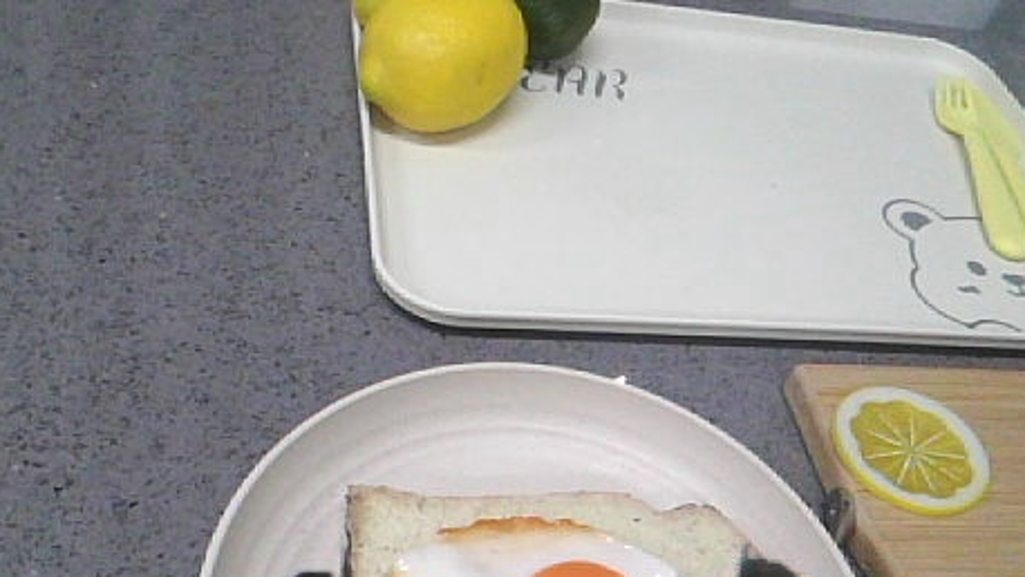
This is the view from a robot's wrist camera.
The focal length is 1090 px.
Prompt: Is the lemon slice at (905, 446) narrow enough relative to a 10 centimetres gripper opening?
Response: yep

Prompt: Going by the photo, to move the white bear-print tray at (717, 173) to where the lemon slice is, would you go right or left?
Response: right

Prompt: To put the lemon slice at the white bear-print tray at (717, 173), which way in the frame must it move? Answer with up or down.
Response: up

